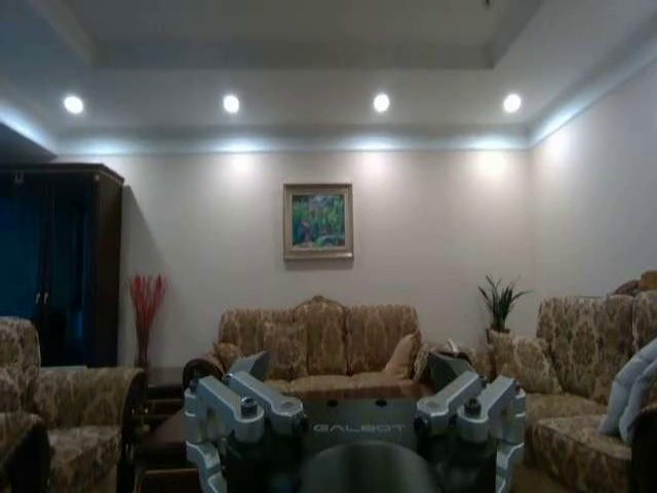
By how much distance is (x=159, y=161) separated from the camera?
3721 millimetres

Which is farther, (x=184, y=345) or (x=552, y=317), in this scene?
(x=184, y=345)

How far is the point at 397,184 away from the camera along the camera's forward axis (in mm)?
3867

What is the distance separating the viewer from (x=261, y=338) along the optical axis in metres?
3.253

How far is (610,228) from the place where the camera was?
9.351ft

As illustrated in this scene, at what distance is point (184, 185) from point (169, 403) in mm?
1844

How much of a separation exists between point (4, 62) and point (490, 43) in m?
4.158

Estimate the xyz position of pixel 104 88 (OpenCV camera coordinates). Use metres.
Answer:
(-2.145, -1.154, 3.091)

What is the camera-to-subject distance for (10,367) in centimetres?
193.6

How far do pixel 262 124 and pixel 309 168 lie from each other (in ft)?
2.125

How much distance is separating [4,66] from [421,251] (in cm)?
409.2

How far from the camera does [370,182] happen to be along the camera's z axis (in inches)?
151.55

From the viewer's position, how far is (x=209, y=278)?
362.9 centimetres

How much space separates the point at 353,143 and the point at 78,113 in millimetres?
2925

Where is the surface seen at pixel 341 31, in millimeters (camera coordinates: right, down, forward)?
(82, -1362, 2707)

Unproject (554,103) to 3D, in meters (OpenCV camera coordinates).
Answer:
(2.387, -1.191, 3.496)

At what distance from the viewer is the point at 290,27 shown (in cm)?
265.0

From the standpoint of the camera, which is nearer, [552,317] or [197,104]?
[552,317]

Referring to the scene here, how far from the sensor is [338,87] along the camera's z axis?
3.234 metres

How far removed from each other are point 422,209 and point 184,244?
8.928 feet

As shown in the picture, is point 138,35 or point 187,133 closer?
point 138,35
